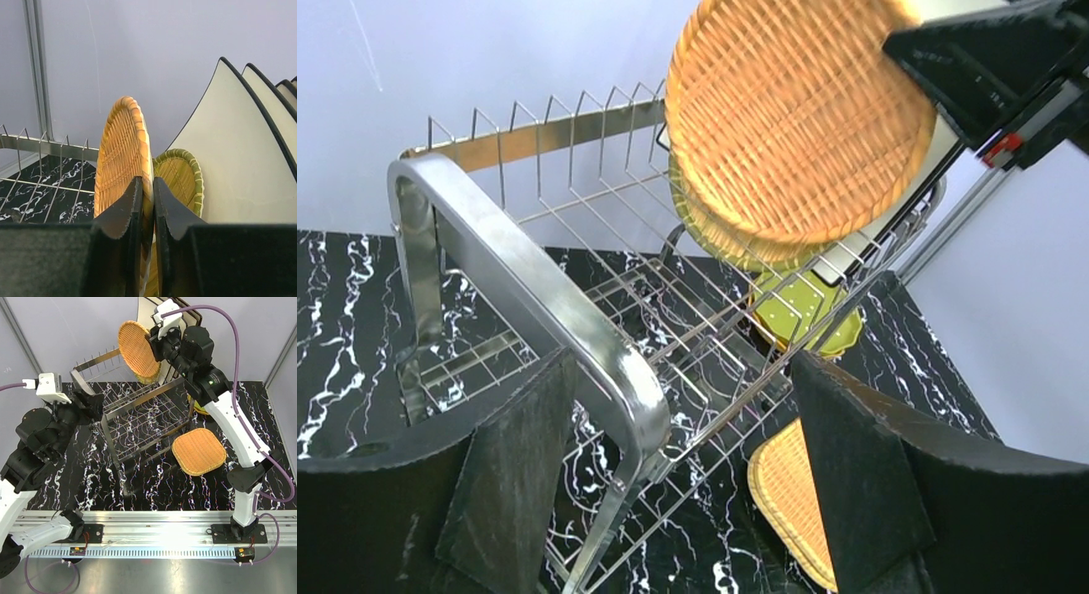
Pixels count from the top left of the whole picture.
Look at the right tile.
What side-to-side motion aligns the claw with the chrome frame tube at <533, 283>? I need it in m.
=> left by 0.065 meters
